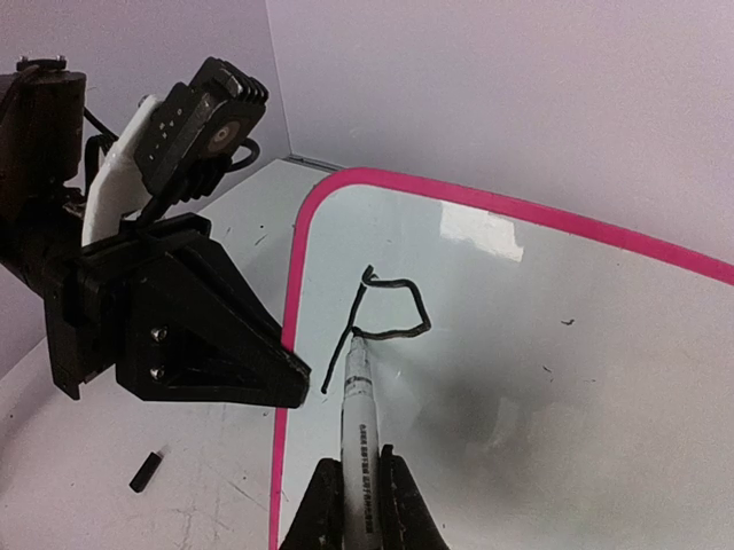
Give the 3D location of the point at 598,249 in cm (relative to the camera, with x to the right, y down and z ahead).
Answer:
(6.3, -0.7, 9.1)

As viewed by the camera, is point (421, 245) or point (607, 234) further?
point (421, 245)

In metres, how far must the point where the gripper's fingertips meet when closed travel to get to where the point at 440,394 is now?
0.039

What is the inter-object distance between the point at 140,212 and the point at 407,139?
1.663ft

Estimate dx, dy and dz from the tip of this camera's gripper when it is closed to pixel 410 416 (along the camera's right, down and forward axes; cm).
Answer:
(1.5, -0.3, 3.5)

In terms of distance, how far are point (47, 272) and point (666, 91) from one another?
531 millimetres

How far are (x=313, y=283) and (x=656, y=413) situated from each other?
0.119m

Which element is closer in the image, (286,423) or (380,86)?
(286,423)

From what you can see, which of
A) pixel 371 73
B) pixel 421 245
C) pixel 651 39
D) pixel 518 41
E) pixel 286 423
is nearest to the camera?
pixel 421 245

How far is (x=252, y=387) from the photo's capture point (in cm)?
15.2

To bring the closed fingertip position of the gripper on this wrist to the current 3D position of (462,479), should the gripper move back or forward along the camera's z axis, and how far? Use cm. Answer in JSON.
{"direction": "forward", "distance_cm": 3.1}

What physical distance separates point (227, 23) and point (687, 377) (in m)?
0.713

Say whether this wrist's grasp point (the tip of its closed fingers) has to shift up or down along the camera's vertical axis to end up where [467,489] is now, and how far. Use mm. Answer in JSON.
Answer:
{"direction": "down", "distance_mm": 26}

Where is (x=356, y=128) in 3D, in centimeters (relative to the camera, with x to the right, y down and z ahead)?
(-0.4, -25.1, 64.1)

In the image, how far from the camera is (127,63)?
0.437 metres

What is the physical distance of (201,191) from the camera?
148mm

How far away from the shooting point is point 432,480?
13.1 cm

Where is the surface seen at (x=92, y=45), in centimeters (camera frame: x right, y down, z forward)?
(-35.3, -30.7, 37.9)

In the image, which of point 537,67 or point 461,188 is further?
point 537,67

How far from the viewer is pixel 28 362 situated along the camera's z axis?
404mm

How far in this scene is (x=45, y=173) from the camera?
5.75 inches

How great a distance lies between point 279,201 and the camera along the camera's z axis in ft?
1.995

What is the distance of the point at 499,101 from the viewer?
456 millimetres

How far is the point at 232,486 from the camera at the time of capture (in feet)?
0.973

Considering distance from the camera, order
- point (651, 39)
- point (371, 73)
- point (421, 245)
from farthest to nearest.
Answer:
point (371, 73) → point (651, 39) → point (421, 245)

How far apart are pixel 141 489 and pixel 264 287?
10.61 inches

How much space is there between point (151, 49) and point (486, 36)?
1.518 feet
